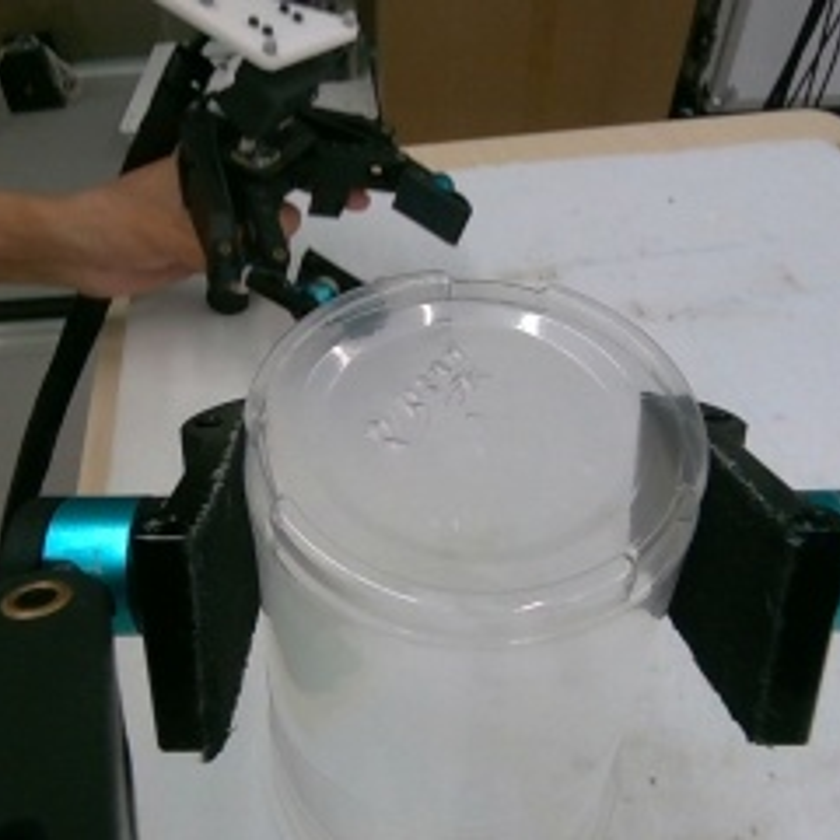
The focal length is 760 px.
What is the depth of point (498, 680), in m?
0.080
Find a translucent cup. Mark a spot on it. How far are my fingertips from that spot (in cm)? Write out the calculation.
Where the fingertips would meet: at (434, 463), depth ≈ 11.2 cm
Translucent cup: at (474, 456), depth ≈ 8.6 cm
Forward = object depth - fingertip depth = 8.6 - 11.2 = -2.6 cm
Right of the fingertips ≈ 0.2 cm
Down from the fingertips ≈ -0.2 cm
Distance = √(forward² + right² + down²) = √((-2.6)² + 0.2² + (-0.2)²) = 2.6 cm
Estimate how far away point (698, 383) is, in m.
0.374
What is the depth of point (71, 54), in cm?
237.8
